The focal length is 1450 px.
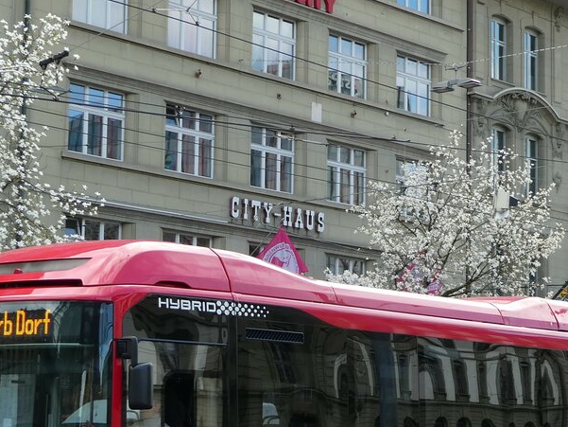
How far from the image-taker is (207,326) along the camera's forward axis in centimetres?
1247

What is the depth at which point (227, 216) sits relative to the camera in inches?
1312

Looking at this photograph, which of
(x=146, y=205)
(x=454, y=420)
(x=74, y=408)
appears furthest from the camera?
(x=146, y=205)

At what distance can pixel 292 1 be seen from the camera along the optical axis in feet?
116

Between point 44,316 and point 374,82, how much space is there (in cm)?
2662

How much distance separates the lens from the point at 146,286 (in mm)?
11963

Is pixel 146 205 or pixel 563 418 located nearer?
pixel 563 418

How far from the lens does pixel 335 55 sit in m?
36.6

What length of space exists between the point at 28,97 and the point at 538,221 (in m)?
15.0

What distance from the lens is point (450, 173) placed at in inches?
1352

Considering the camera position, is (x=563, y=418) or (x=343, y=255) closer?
(x=563, y=418)

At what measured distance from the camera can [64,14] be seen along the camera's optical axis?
3020 centimetres

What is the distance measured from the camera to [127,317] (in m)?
11.7

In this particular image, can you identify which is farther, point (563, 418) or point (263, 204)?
point (263, 204)

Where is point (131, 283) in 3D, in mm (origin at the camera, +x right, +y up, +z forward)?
(-1240, -571, 11843)

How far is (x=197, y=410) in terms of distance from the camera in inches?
482

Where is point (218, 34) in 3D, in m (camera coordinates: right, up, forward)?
(-1.50, 4.11, 33.69)

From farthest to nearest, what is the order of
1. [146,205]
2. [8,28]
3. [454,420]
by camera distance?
[146,205], [8,28], [454,420]

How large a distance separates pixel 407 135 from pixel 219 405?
1039 inches

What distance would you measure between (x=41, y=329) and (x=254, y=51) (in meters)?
23.2

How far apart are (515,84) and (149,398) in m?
32.8

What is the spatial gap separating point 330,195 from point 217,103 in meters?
4.25

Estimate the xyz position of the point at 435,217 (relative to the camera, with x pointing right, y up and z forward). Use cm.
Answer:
(346, -9, 3308)
